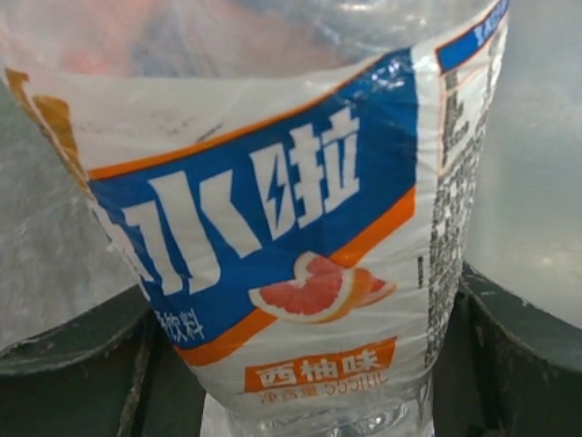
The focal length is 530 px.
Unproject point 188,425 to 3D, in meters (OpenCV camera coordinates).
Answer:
(-0.021, 0.043, 0.115)

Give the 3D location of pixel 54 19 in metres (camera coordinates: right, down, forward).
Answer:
(-0.025, -0.021, 0.056)

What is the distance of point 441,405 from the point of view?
0.116 meters

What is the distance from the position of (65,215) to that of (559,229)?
39.4 centimetres

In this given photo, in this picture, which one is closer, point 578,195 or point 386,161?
point 386,161

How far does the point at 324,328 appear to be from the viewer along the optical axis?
80 millimetres

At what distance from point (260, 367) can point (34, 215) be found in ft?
1.063

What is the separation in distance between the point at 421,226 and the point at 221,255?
2.6cm

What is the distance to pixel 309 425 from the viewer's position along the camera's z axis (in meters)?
0.107

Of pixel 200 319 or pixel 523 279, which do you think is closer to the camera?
pixel 200 319

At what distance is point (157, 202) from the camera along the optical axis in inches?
2.51

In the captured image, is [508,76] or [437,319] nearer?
[437,319]

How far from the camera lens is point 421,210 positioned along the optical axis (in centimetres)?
6.6

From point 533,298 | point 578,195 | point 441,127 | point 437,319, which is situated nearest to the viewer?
point 441,127

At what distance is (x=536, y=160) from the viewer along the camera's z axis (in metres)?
0.458

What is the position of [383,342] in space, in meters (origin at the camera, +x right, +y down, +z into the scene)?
(0.015, 0.020, 0.085)

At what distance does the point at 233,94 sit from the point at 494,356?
5.7 cm

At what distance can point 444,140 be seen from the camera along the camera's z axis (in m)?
0.060

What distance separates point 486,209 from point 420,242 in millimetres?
395

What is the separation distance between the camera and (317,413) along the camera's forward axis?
0.338ft

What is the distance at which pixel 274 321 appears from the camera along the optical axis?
0.078m

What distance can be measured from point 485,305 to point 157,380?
0.059m

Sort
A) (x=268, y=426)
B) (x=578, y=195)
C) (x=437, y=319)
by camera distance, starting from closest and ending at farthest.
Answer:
1. (x=437, y=319)
2. (x=268, y=426)
3. (x=578, y=195)
